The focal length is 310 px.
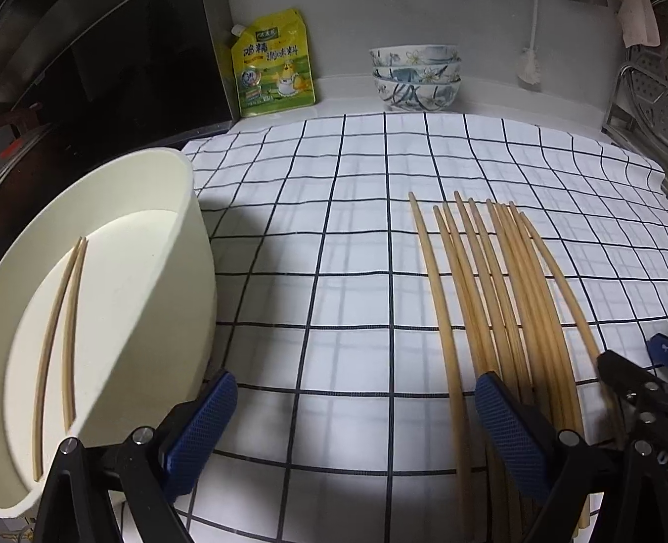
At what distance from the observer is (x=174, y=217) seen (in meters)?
0.222

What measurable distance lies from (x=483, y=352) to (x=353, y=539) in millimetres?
114

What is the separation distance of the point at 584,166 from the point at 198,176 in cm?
45.6

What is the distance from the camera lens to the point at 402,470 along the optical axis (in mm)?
112

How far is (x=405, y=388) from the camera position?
0.139 metres

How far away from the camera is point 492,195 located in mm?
232

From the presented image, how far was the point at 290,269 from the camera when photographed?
0.663ft

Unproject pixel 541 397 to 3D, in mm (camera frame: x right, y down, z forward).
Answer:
(106, 64, 118)

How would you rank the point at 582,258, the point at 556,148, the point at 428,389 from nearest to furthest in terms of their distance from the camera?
1. the point at 428,389
2. the point at 582,258
3. the point at 556,148

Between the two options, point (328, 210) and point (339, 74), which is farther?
point (339, 74)

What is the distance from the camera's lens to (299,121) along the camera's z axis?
341mm

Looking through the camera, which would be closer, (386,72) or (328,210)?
(328,210)

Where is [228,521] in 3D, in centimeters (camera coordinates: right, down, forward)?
(-5.3, 11.5, 10.0)

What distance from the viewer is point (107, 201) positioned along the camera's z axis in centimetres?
23.2

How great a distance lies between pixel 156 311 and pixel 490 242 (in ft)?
0.662

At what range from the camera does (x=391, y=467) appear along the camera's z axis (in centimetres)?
11.4

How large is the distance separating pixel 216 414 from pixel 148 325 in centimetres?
3.9

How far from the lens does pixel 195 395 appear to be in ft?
0.443

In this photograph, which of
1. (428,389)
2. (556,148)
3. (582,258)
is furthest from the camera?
(556,148)

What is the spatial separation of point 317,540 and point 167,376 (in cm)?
9.6

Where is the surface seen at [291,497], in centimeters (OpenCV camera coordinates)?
(-2.2, 10.1, 10.9)

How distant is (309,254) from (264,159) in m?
0.158

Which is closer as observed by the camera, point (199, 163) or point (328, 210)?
point (328, 210)
